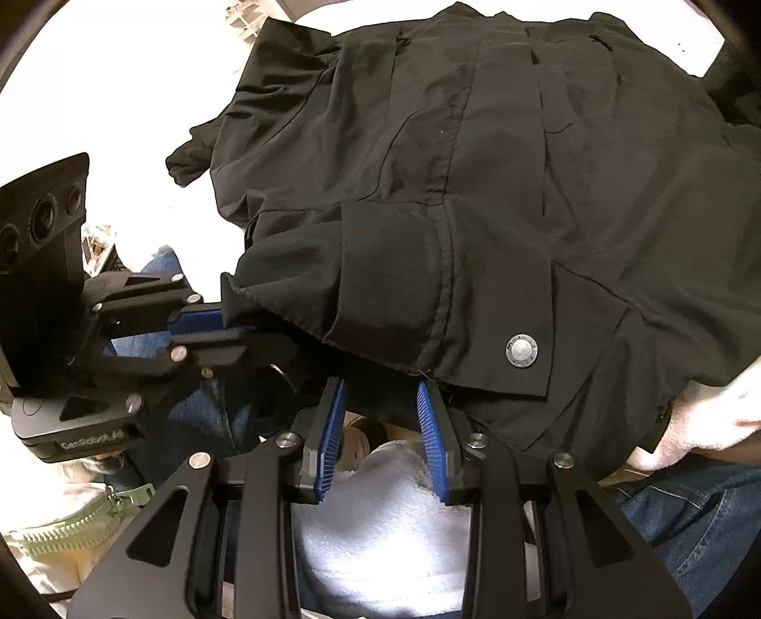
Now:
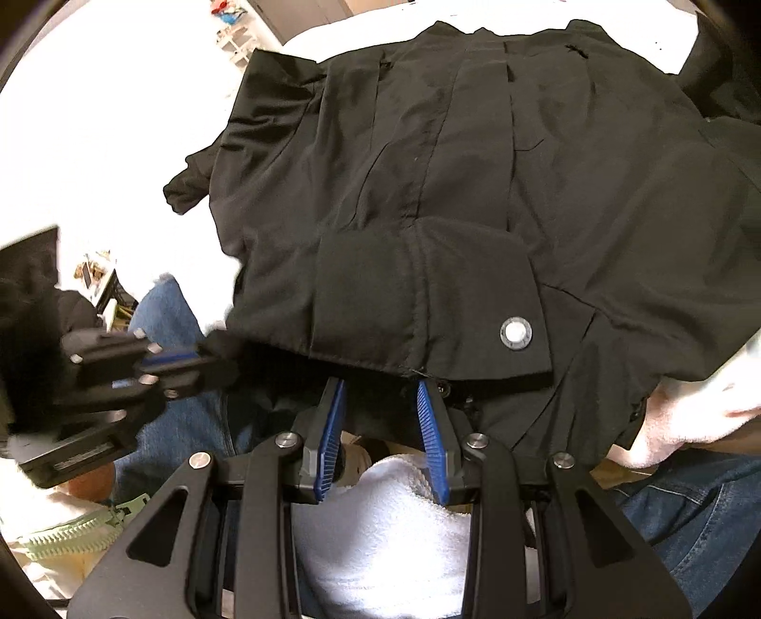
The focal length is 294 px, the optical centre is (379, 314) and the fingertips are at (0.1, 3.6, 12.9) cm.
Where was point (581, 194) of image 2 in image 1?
[612, 183]
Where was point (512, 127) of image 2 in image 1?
[540, 108]
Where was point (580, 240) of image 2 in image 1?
[612, 230]
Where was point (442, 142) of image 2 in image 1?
[468, 117]
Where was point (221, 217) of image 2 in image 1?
[222, 181]
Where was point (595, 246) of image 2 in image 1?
[626, 239]
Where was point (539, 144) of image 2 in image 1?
[567, 128]
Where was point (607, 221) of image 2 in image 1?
[638, 214]
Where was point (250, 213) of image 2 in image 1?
[255, 177]
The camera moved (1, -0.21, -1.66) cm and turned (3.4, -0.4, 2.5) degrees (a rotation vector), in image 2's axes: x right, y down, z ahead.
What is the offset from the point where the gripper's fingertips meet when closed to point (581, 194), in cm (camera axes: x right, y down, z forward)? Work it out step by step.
Same point in image 1: (612, 183)
Lens distortion: too large to triangulate
Depth ≈ 14.9 cm
Right of the camera ≈ 13.5 cm
Down from the camera ≈ -7.9 cm
From the fingertips = (right, down, depth) - fingertips = (13.5, -7.9, 14.9) - (0.1, 3.6, 12.9) = (13.4, -11.5, 2.0) cm
Between the fingers? no
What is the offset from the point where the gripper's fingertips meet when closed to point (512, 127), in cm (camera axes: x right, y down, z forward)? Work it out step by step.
Same point in image 1: (540, 108)
Lens distortion: too large to triangulate
Depth ≈ 18.0 cm
Right of the camera ≈ 10.5 cm
Down from the camera ≈ -14.7 cm
From the fingertips = (right, down, depth) - fingertips = (10.5, -14.7, 18.0) - (0.1, 3.6, 12.9) = (10.4, -18.3, 5.1) cm
Between the fingers? no
